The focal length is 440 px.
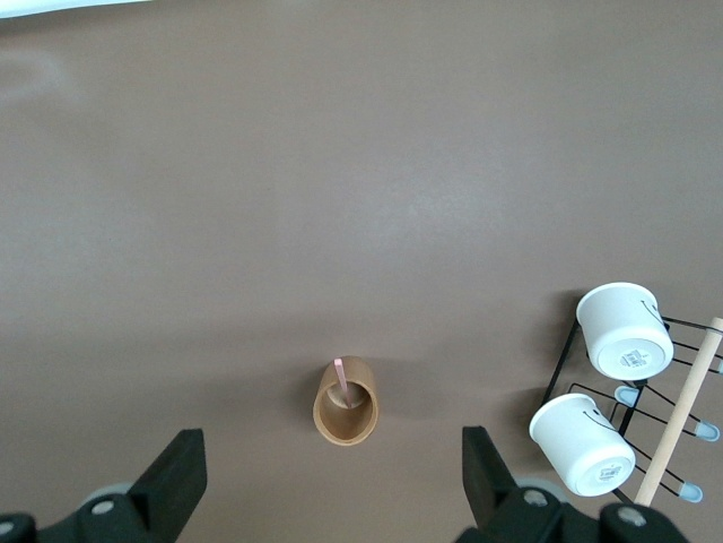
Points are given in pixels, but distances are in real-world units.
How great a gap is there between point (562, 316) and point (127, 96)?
27.95 inches

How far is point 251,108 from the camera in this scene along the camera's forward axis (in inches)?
24.61

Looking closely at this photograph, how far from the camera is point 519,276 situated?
2.109 ft

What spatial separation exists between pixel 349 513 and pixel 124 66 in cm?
73.6

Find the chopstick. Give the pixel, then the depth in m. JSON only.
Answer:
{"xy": [340, 373], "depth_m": 0.547}

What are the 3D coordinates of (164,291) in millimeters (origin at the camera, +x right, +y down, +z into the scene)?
(-294, 26, 640)

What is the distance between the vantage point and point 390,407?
653 mm

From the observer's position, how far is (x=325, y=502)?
0.660 meters

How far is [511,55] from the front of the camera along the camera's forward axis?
62.3cm

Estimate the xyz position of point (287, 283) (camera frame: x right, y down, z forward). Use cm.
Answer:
(-11.2, 1.5, 64.1)

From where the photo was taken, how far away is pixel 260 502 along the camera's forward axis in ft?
2.160

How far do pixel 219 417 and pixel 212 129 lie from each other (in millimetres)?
424

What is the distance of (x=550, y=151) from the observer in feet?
2.073

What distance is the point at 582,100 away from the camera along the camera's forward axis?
627 mm

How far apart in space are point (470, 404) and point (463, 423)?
0.031 metres
